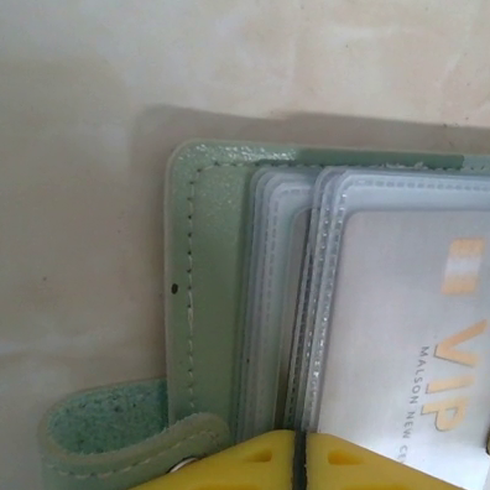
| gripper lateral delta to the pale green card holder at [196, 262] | left: 1.7 cm |
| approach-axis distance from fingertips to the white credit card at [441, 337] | 1.1 cm |
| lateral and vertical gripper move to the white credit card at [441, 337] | right: 2.7 cm and up: 2.0 cm |
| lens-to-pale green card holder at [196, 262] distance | 7.9 cm |
